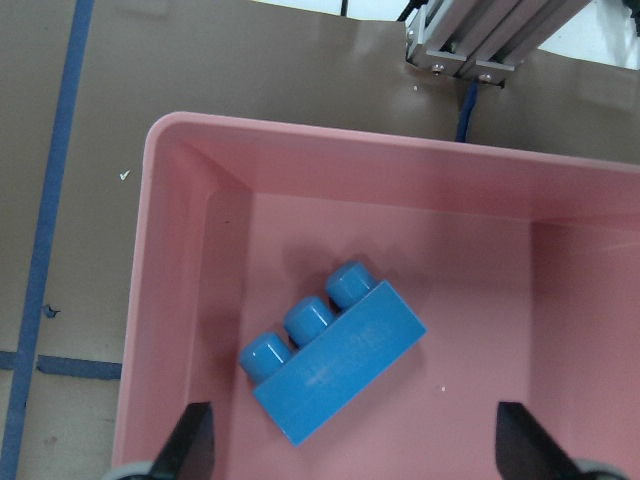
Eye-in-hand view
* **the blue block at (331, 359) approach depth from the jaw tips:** 8.9 centimeters.
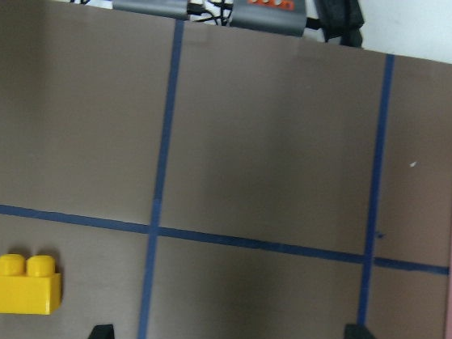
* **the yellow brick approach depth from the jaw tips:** 21.3 centimeters.
